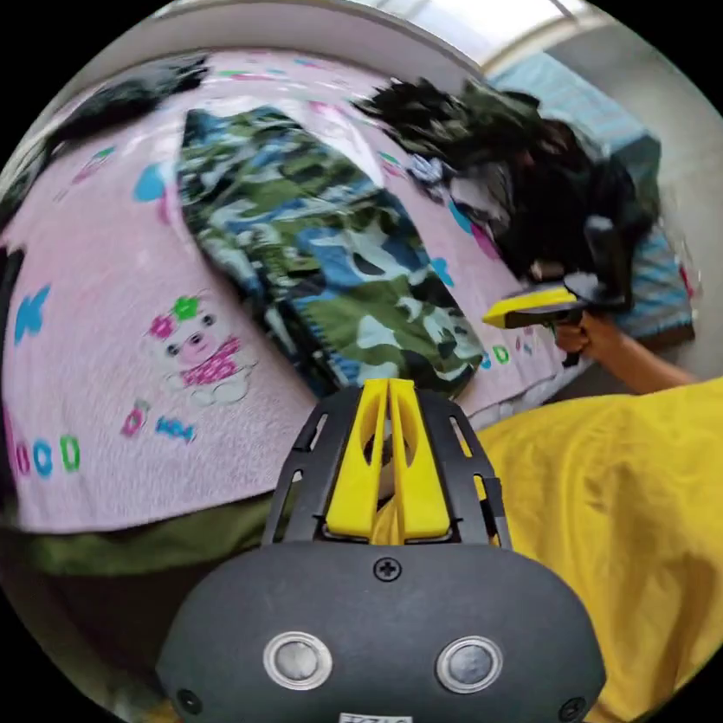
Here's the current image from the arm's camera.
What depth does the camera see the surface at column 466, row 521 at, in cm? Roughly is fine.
About 6 centimeters
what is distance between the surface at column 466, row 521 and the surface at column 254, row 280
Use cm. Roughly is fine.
About 30 centimeters
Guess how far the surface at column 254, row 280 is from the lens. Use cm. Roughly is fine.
About 26 centimeters
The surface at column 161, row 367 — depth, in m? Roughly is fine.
About 0.23 meters
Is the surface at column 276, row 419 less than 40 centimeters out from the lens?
Yes
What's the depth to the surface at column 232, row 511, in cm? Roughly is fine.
About 22 centimeters
